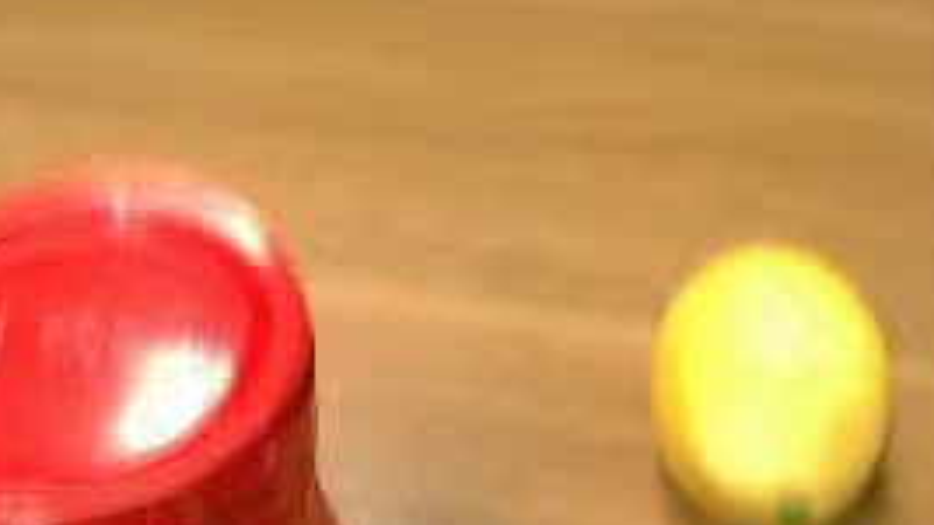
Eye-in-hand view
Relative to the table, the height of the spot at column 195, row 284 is 111 millimeters.
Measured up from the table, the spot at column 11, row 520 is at 109 millimeters.
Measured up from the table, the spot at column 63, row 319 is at 111 millimeters.
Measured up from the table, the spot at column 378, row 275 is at 0 millimeters.
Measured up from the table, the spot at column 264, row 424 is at 110 millimeters.
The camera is 241 millimeters above the table.
